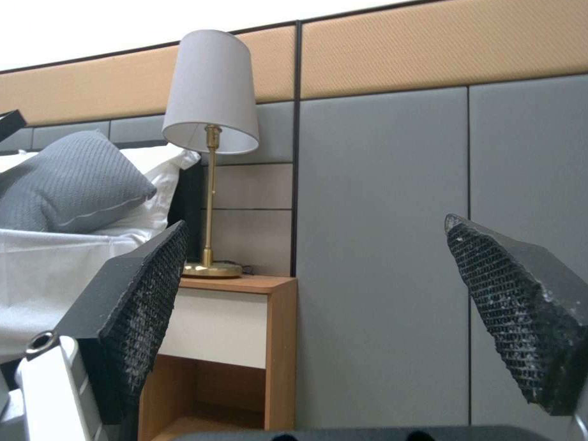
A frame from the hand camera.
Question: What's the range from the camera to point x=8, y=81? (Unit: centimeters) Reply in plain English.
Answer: Relative to the camera, point x=8, y=81 sits at a depth of 134.8cm.

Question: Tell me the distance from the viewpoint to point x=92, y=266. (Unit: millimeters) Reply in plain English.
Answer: Measured from the camera, point x=92, y=266 is 691mm away.

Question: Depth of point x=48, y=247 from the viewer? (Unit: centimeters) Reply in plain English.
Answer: The z-distance from the camera to point x=48, y=247 is 60.7cm.

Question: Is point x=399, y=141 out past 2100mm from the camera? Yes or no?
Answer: No.

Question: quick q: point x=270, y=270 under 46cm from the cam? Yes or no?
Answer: No.

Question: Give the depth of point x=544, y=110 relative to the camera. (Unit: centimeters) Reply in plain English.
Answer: From the lens, point x=544, y=110 is about 85.7cm away.

